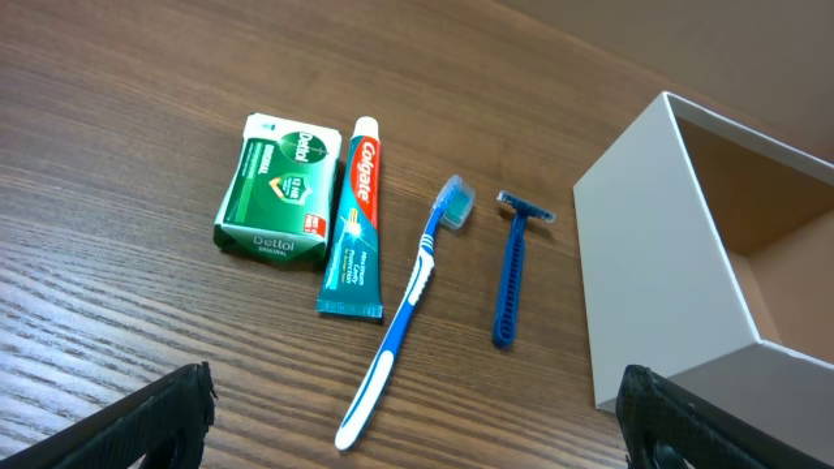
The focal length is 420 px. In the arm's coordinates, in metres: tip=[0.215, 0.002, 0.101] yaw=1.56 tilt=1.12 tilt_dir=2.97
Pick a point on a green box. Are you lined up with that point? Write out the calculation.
Green box: at (274, 214)
Going straight down, the gripper lands at: (332, 463)
Offset right in the image ≈ -0.048 m
Offset up in the image ≈ 0.107 m
Image right, in the arm's axes = (cos(yaw), sin(yaw)) = (cos(1.56), sin(1.56)) = (0.011, 1.000)
Image up, in the arm's axes = (-sin(yaw), cos(yaw)) = (-1.000, 0.011)
Move = offset right × image right + offset up × image up = -0.048 × (0.011, 1.000) + 0.107 × (-1.000, 0.011) = (-0.108, -0.047) m
Goal = tip + move = (0.215, 0.002) + (-0.108, -0.047) = (0.107, -0.045) m
Distance to move = √((-0.108)² + (-0.047)²) = 0.118 m
Lined up (within 0.02 m)? 0.118 ≥ 0.02, so no
